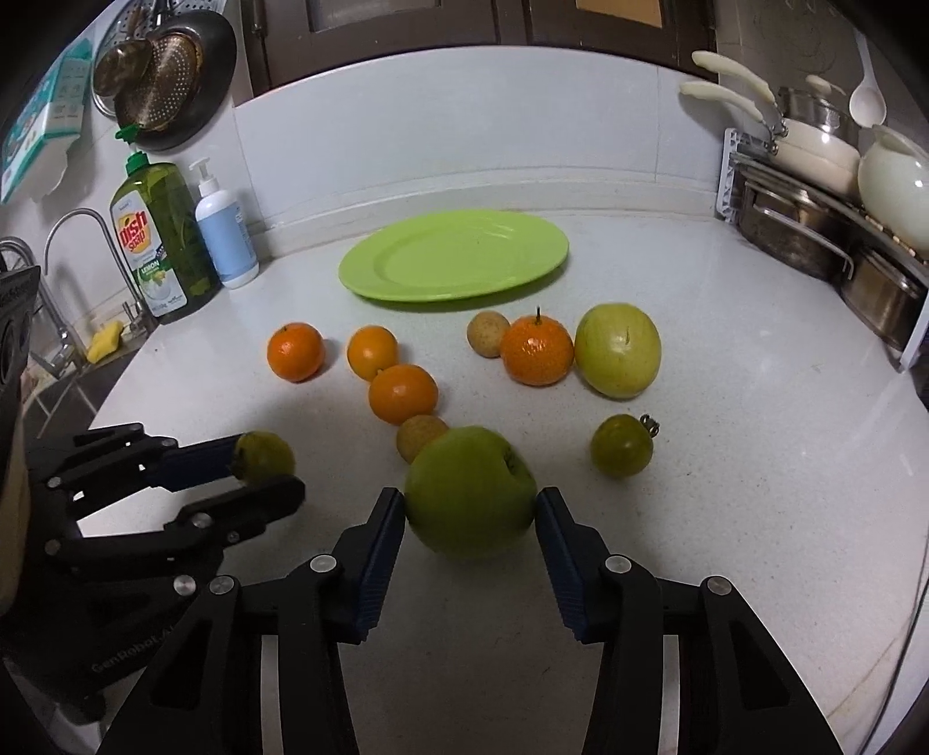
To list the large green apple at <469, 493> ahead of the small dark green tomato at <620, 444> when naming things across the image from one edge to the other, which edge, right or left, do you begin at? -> left
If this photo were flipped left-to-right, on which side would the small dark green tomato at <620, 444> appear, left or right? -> left
